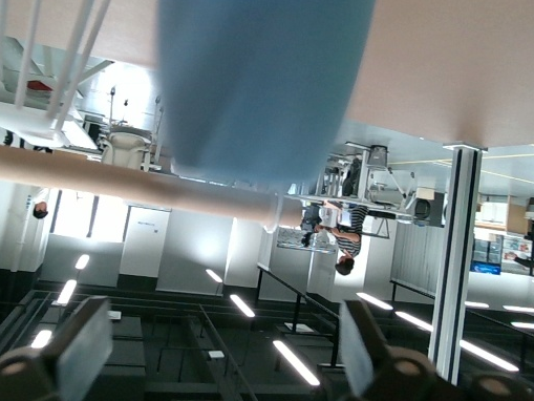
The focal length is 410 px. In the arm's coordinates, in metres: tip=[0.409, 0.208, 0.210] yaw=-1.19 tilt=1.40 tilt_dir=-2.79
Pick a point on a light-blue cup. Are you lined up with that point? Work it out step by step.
Light-blue cup: at (260, 35)
Spot straight below the gripper: (247, 185)
Offset right in the picture ≈ -0.003 m
Offset up in the picture ≈ 0.033 m
Picture right, in the arm's axes = (cos(yaw), sin(yaw)) = (cos(-1.19), sin(-1.19)) = (0.372, -0.928)
Picture up, in the arm's axes = (-sin(yaw), cos(yaw)) = (0.928, 0.372)
Move = offset right × picture right + offset up × picture up = -0.003 × (0.372, -0.928) + 0.033 × (0.928, 0.372) = (0.030, 0.015) m
Goal = tip + move = (0.409, 0.208) + (0.030, 0.015) = (0.439, 0.223) m
Length of the move = √(0.030² + 0.015²) = 0.034 m
Lined up (within 0.02 m)? 0.034 ≥ 0.02, so no
